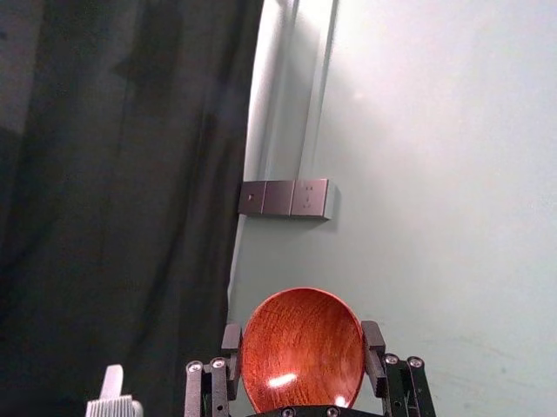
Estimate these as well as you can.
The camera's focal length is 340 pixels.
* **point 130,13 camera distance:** 77.1 centimetres
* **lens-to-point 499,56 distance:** 62.8 centimetres
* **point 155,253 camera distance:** 82.5 centimetres
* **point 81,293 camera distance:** 73.3 centimetres
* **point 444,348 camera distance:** 58.8 centimetres
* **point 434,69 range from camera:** 69.8 centimetres
